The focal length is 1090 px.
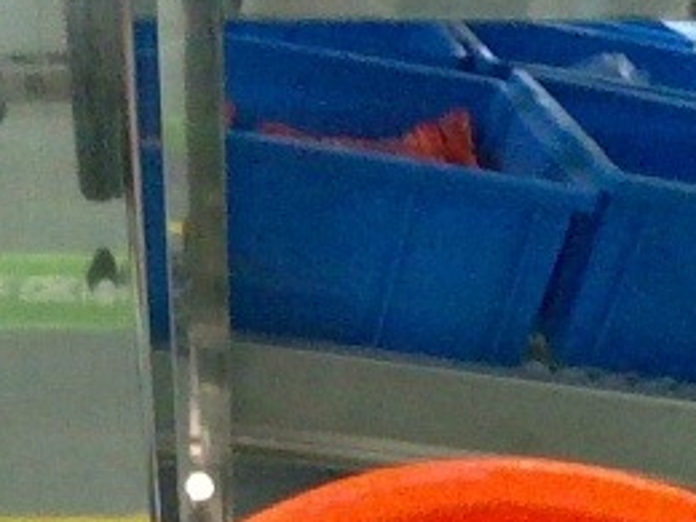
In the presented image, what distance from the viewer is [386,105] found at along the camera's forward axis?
1154mm

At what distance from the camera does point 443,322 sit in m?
0.905

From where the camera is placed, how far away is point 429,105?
3.790 ft

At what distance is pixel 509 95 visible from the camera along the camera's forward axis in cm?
110.7

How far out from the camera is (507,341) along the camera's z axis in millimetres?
918

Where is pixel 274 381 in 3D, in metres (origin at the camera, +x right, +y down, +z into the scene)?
(-0.061, 0.097, 0.861)

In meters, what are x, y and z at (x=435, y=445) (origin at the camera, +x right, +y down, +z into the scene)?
(0.072, 0.157, 0.906)

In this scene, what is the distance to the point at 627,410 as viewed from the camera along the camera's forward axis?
0.901m

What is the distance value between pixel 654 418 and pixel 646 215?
0.170 metres

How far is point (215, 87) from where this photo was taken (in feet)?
2.266

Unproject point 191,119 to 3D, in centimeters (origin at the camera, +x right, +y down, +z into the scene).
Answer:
(-10.0, -8.8, 69.3)

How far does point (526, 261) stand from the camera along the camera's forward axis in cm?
88.6

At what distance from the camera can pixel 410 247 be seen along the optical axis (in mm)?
872
